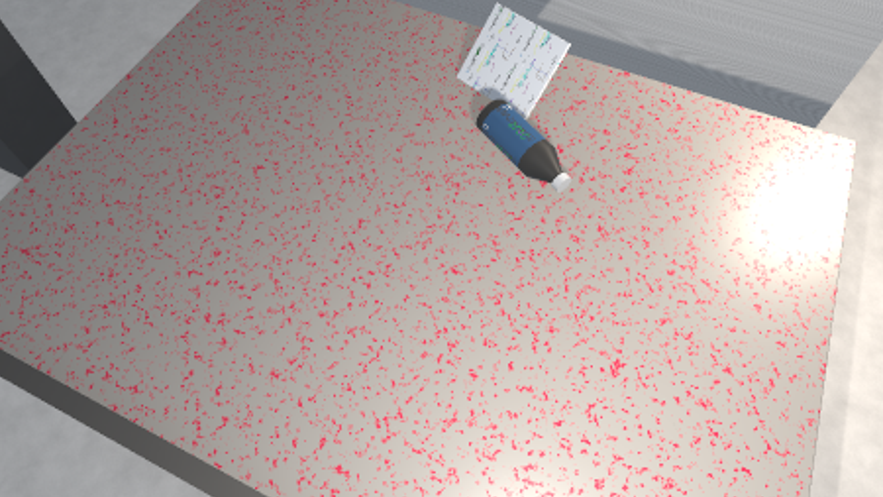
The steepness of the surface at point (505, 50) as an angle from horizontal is 44 deg.
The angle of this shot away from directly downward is 29 deg.
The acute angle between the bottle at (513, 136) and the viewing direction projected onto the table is 36 deg.
